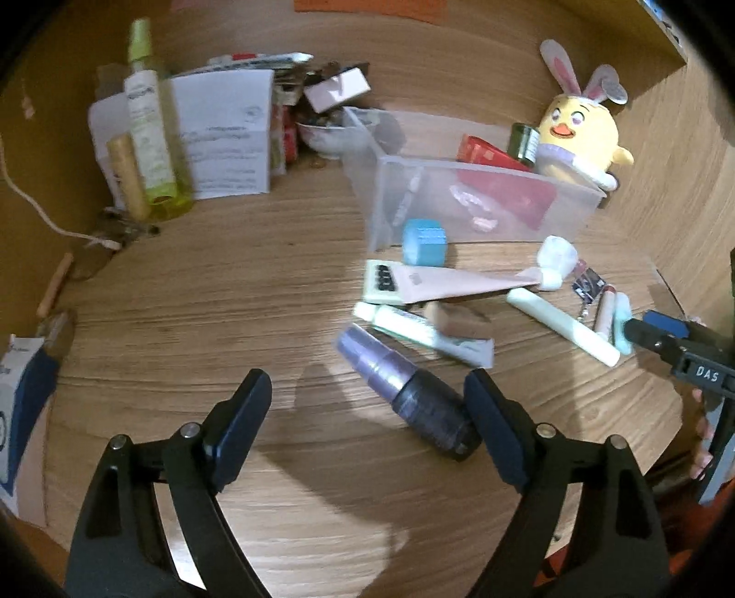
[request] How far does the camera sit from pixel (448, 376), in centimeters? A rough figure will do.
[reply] 15 centimeters.
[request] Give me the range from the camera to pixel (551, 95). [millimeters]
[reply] 334 millimeters.
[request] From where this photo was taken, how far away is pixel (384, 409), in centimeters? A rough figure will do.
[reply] 14 centimeters.
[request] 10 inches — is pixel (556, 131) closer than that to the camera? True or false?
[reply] False.
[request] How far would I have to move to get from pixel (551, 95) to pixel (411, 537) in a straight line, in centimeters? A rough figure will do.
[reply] 62 centimeters.
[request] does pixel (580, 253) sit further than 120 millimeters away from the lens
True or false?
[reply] True.
